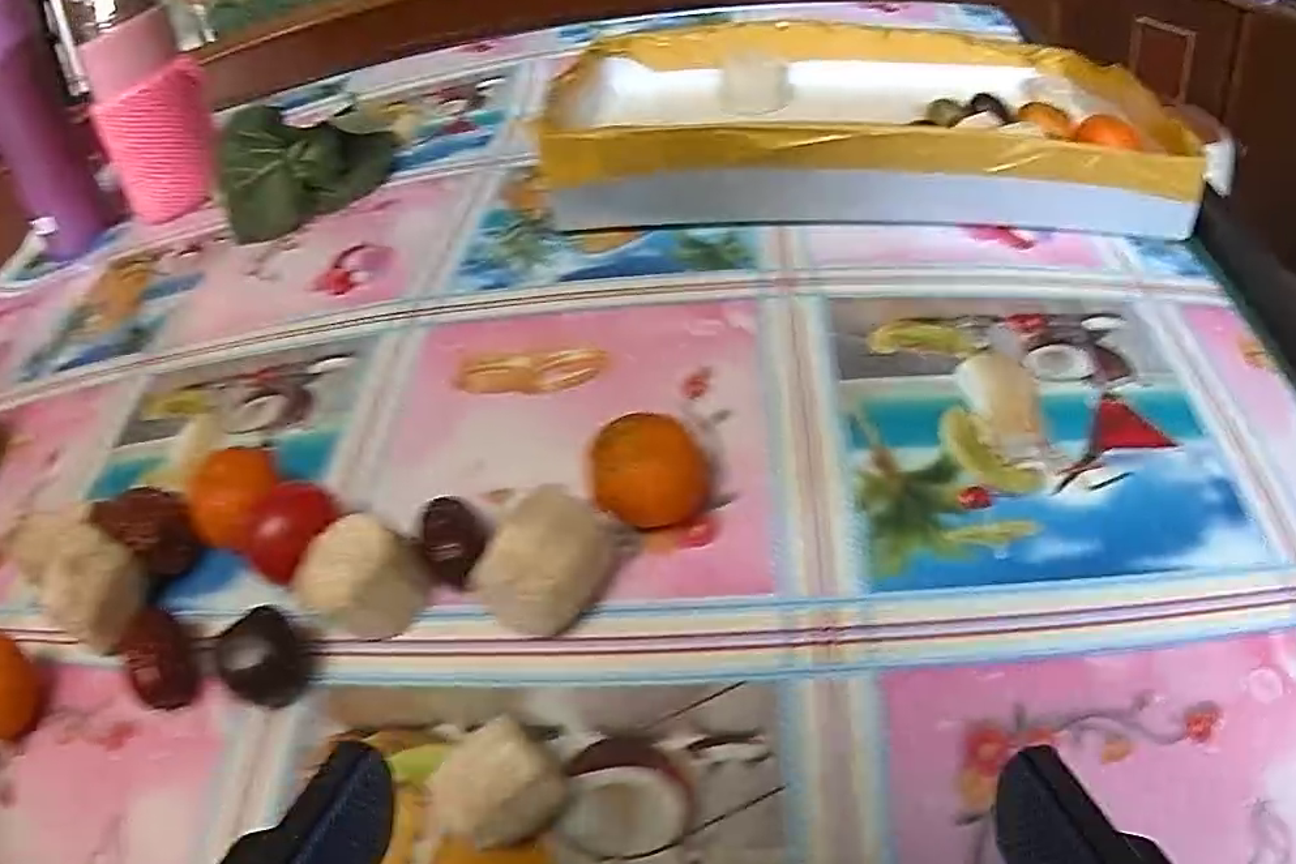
Q1. How broad is the orange at (650, 475)? A rough figure will do.
A1. Looks like 0.03m.

Q2. Give an estimate of the distance between the dark fruit at (265, 658) and the orange at (650, 475). A rough figure will do.
A2. About 0.11m.

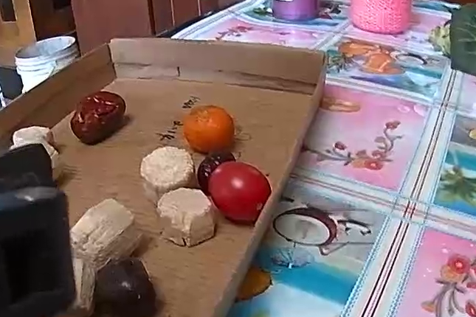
Q3. How broad is the red tomato at (240, 190)? A rough figure will do.
A3. Looks like 0.03m.

